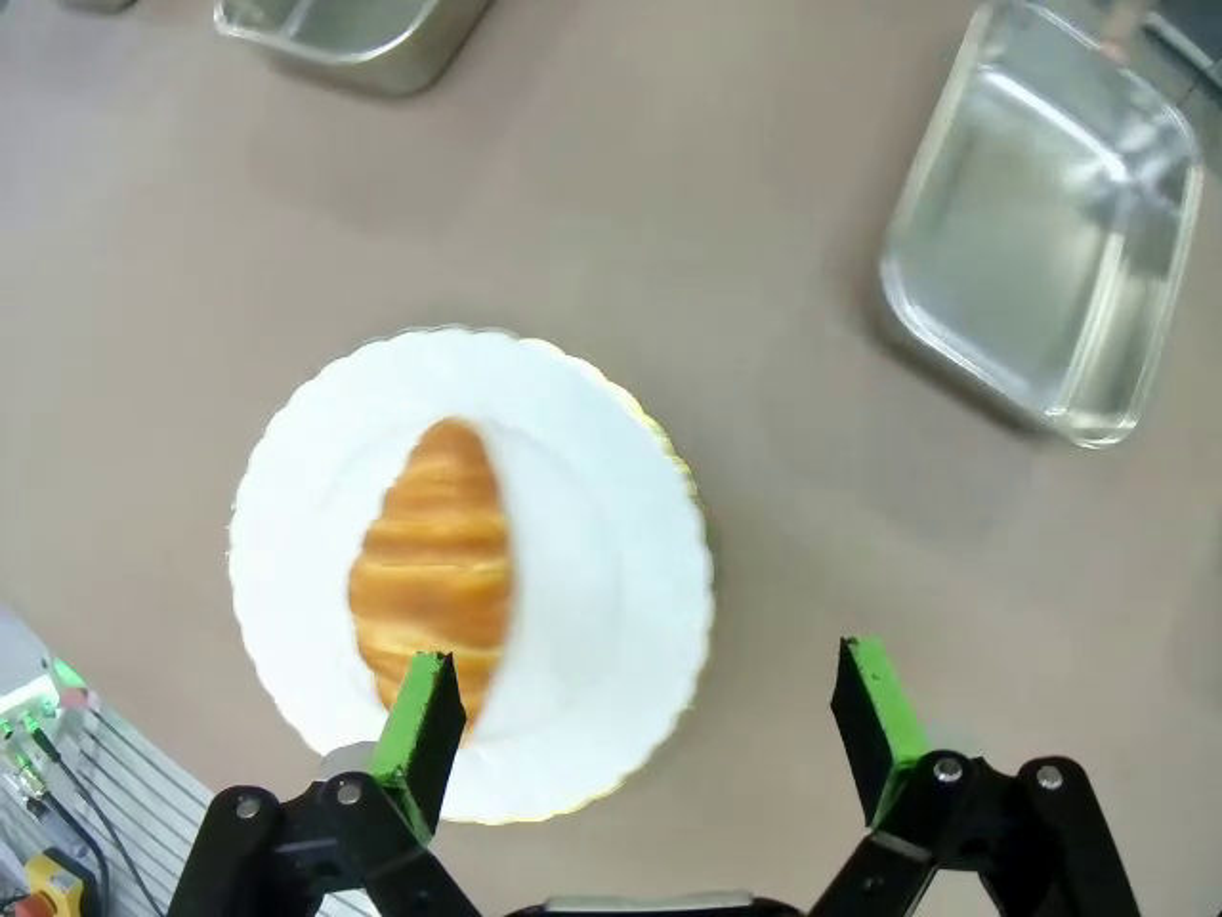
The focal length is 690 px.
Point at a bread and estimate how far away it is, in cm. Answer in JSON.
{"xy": [430, 581], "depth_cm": 25.9}
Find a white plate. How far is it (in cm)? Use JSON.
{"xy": [613, 568], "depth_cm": 28.4}
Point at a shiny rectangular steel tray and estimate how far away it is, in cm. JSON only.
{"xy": [1041, 228], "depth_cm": 27.2}
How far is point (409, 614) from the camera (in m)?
0.257
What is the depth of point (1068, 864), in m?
0.064
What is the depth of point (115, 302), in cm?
30.9
